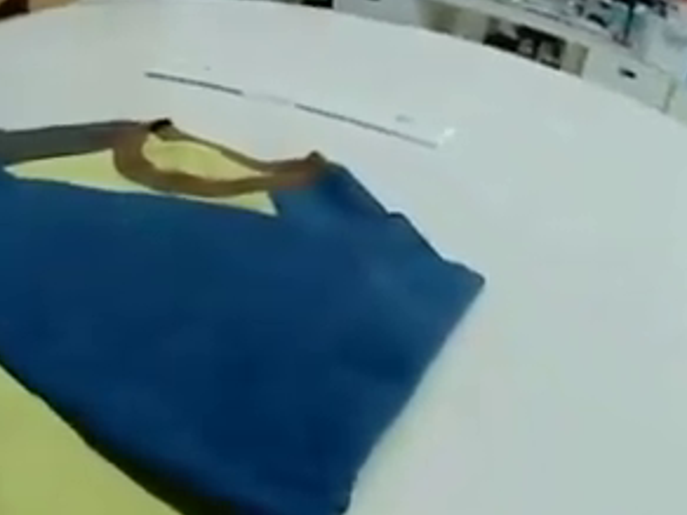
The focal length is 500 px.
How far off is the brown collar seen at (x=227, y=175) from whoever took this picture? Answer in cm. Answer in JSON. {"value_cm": 26.5}
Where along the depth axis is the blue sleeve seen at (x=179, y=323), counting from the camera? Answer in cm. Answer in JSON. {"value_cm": 16.6}
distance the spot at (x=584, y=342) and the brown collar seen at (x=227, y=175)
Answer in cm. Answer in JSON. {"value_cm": 19.9}
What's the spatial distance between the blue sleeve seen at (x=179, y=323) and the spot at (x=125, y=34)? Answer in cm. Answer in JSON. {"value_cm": 63.9}
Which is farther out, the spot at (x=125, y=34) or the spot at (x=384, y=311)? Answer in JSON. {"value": "spot at (x=125, y=34)"}
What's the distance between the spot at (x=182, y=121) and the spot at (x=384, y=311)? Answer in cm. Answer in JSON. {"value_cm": 23.8}
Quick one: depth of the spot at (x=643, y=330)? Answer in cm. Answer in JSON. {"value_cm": 21.4}
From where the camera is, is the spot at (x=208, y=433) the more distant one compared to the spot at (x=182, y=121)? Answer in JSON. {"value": false}
